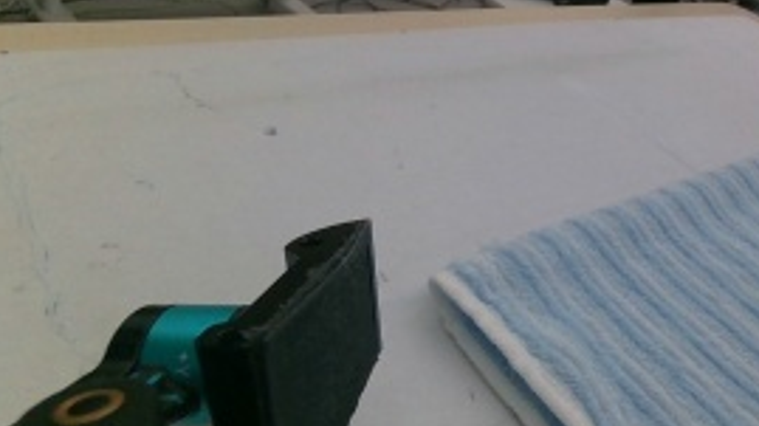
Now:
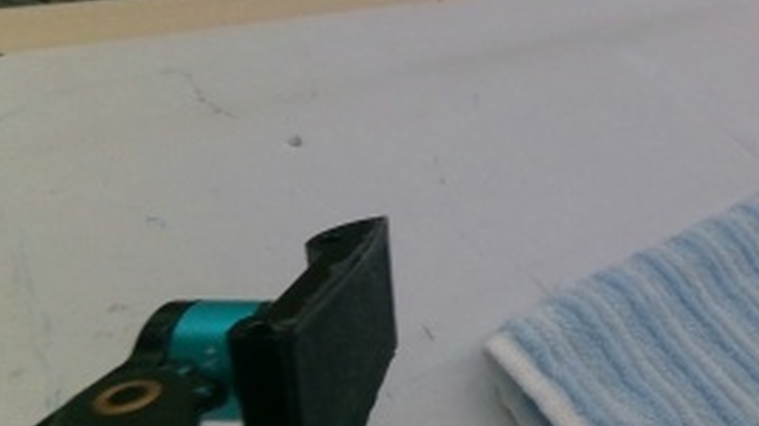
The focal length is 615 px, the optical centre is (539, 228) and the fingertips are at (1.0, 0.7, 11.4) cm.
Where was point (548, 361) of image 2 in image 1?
[484, 290]
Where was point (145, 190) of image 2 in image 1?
[135, 161]
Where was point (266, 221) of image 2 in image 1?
[242, 189]
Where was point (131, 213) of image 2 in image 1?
[122, 176]
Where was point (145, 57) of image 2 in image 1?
[136, 63]
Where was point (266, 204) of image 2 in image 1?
[243, 177]
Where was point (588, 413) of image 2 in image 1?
[517, 329]
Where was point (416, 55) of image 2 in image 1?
[380, 72]
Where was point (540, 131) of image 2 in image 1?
[487, 131]
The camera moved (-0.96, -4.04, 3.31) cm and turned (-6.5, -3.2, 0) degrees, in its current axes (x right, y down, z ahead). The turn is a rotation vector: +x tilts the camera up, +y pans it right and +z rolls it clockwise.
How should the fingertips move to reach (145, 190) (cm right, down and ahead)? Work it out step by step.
In image 1: (135, 161)
Lens distortion: small
Corrected for the turn = (135, 161) rotated by (6.5, 3.2, 0) degrees = (176, 93)
Disparity in y = 93 − 190 = -97 px
Pixels from centre = 93 − 228 = -135 px
Depth = (focal length × move down − pixels from centre × move ahead) / disparity = (615 × (-4.04) − (-135) × 3.31) / (-97) = (-2484.6 − (-446.85)) / (-97) = -2037.75 / (-97) = 21.0 cm
Right of the camera = (x − centre x) × depth / focal length = (145 − 539) × 21.0 / 615 = -13.5 cm
Down from the camera = (y − centre y) × depth / focal length = (190 − 228) × 21.0 / 615 = -1.3 cm
Offset = (right, down, depth) − fingertips = (-13.5, -1.3, 21.0) − (1.0, 0.7, 11.4) = (-14.5, -2.0, 9.6) cm
Between the fingers? no
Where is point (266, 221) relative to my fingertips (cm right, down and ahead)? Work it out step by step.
In image 1: (242, 189)
Lens distortion: small
Corrected for the turn = (242, 189) rotated by (6.5, 3.2, 0) degrees = (280, 120)
Disparity in y = 120 − 221 = -101 px
Pixels from centre = 120 − 228 = -108 px
Depth = (focal length × move down − pixels from centre × move ahead) / disparity = (615 × (-4.04) − (-108) × 3.31) / (-101) = (-2484.6 − (-357.48)) / (-101) = -2127.12 / (-101) = 21.1 cm
Right of the camera = (x − centre x) × depth / focal length = (266 − 539) × 21.1 / 615 = -9.4 cm
Down from the camera = (y − centre y) × depth / focal length = (221 − 228) × 21.1 / 615 = -0.2 cm
Offset = (right, down, depth) − fingertips = (-9.4, -0.2, 21.1) − (1.0, 0.7, 11.4) = (-10.4, -0.9, 9.7) cm
Between the fingers? no
